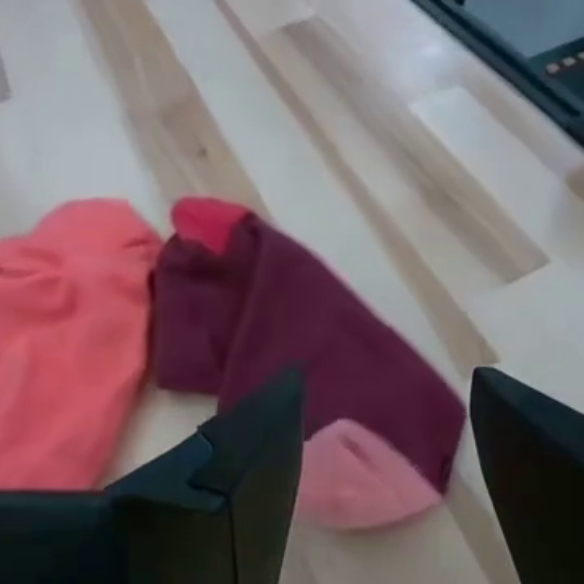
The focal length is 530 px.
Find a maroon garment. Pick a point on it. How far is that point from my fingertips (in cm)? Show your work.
Where the fingertips would meet: at (391, 388), depth ~ 11.0 cm
Maroon garment: at (257, 310), depth ~ 17.5 cm
Ahead = object depth - fingertip depth = 17.5 - 11.0 = 6.5 cm
Right of the fingertips ~ -3.8 cm
Down from the fingertips ~ -1.4 cm
Straight-line distance = sqrt(ahead**2 + right**2 + down**2) = sqrt(6.5**2 + (-3.8)**2 + (-1.4)**2) = 7.7 cm
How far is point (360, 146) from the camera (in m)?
0.248
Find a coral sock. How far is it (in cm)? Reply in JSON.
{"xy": [47, 364], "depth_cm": 17.9}
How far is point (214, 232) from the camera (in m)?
0.195
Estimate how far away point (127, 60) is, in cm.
29.5
